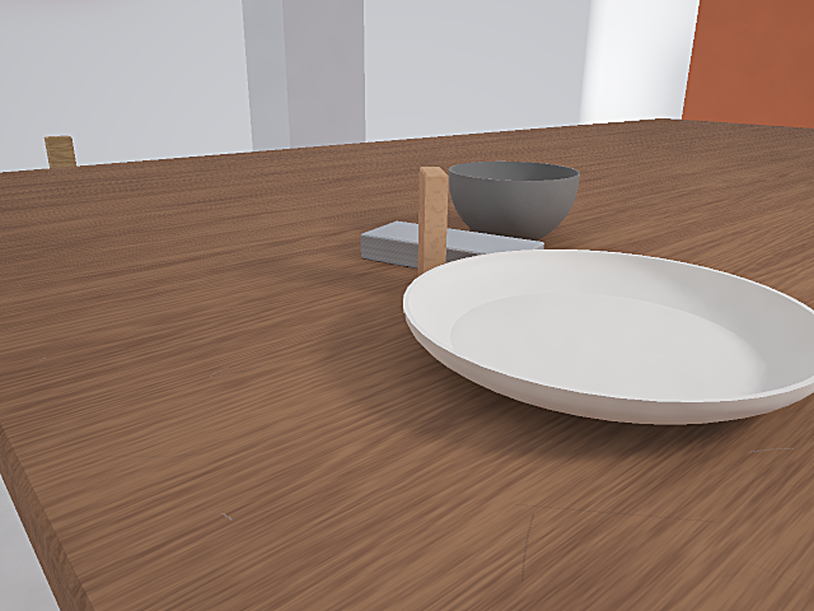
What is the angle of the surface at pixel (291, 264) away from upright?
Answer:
About 90°.
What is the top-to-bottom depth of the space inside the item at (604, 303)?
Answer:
About 1.6 cm.
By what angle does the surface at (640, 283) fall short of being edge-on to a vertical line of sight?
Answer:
About 55°.
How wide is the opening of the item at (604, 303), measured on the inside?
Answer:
About 14.9 cm.
